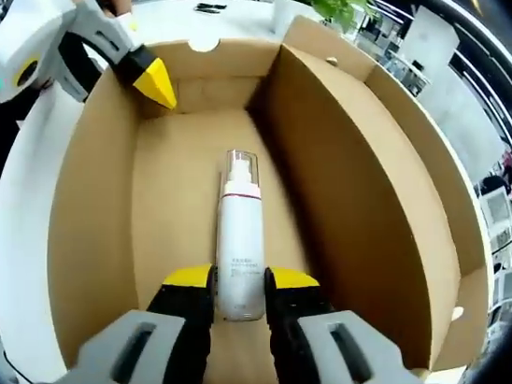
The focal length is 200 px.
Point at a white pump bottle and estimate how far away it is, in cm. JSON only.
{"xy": [241, 264], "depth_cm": 11.0}
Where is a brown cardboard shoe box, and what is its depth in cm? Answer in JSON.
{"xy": [370, 212], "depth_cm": 9.7}
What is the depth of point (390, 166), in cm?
8.9
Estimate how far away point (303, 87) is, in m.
0.144
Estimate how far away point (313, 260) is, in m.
0.143
